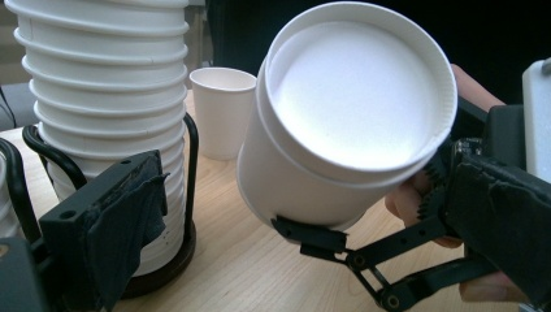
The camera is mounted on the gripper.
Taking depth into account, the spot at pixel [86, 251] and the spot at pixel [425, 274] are 13.4 cm apart.
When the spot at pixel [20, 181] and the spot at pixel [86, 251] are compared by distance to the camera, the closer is the spot at pixel [86, 251].
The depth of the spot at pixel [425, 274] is 12.9 cm.
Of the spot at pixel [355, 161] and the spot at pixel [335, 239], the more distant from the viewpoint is the spot at pixel [335, 239].
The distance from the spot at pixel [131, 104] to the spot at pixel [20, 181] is 6.6 cm.
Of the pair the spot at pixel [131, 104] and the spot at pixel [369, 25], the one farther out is the spot at pixel [131, 104].
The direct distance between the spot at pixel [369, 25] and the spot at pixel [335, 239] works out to 9.6 cm.
